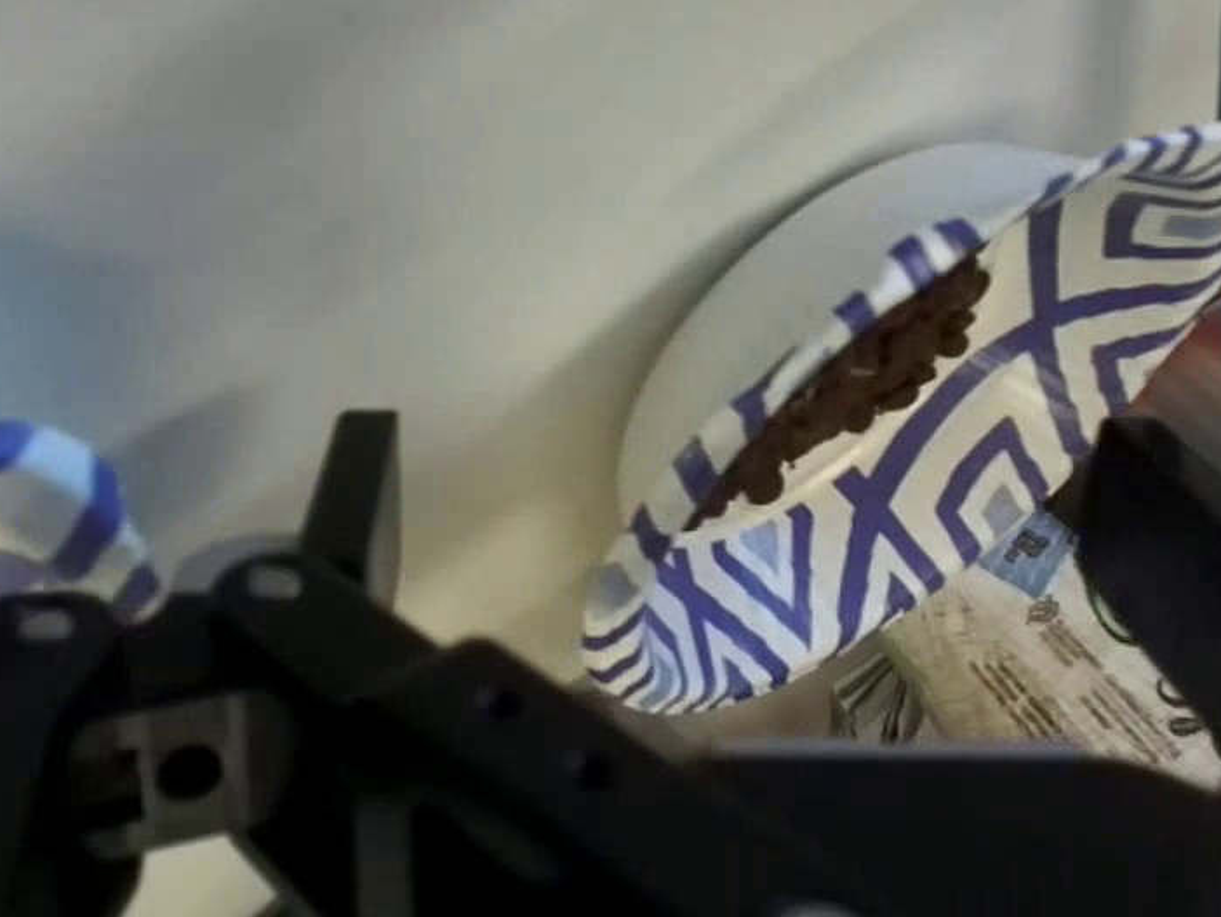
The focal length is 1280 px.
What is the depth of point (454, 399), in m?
0.21
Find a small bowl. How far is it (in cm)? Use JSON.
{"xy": [733, 599], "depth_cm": 27.8}
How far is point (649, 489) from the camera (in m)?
0.21
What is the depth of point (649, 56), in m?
0.18
